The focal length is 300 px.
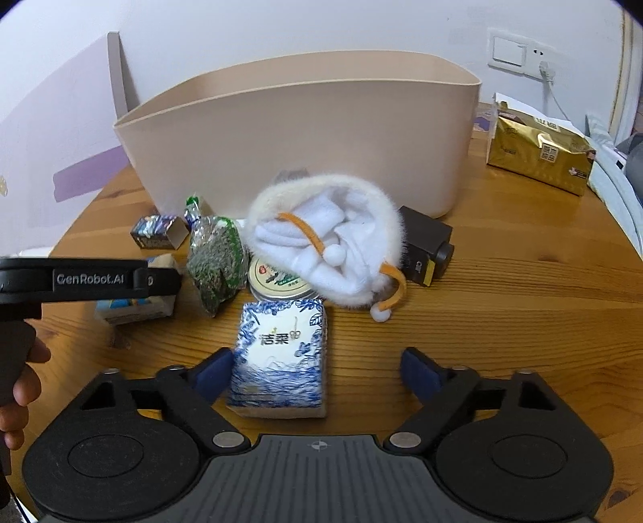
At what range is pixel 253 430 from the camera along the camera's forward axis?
13.8 cm

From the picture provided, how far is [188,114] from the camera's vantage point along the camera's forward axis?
6.32 inches

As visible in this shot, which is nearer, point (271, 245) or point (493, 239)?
point (271, 245)

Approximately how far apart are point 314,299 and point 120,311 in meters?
0.14

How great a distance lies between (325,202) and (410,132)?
0.233ft

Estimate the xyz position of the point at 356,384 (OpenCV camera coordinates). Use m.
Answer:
(0.020, 0.055, 0.155)

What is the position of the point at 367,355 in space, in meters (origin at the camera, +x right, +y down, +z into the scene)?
(0.027, 0.041, 0.166)

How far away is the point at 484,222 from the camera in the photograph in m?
0.23

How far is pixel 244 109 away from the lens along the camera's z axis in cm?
15.8

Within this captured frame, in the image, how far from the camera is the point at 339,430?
14.0 cm

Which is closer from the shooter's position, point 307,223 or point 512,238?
point 307,223

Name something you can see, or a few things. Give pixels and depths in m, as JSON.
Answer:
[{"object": "blue-patterned pack", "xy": [281, 358], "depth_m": 0.131}]

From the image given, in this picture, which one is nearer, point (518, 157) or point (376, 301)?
point (376, 301)

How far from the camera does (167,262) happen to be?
20.2cm

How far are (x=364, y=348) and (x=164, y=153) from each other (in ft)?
0.64

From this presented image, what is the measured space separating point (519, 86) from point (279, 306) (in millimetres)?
680

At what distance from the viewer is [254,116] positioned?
0.16 meters

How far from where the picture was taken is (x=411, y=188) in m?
0.20
